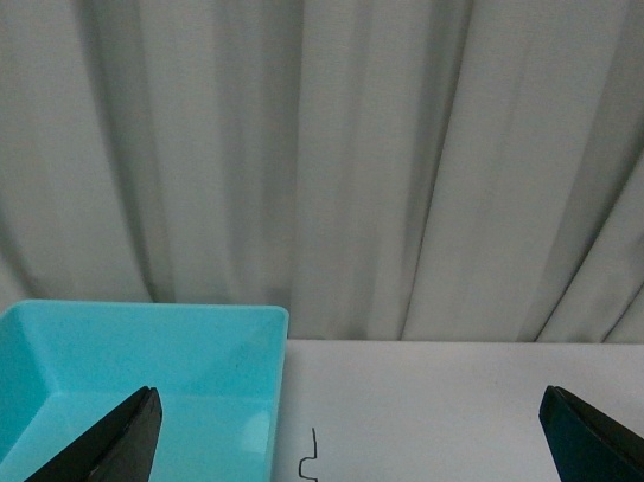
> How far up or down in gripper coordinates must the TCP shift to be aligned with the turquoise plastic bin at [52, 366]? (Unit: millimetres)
The gripper's vertical error to the turquoise plastic bin at [52, 366], expressed in its own frame, is 214 mm down.
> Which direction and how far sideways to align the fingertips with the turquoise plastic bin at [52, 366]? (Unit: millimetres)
The arm's lateral step to align the jaws with the turquoise plastic bin at [52, 366] is 242 mm to the left.
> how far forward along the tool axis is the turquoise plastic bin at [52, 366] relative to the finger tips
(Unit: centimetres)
For the fingertips to be even with the turquoise plastic bin at [52, 366], the arm must advance 27.1 cm.
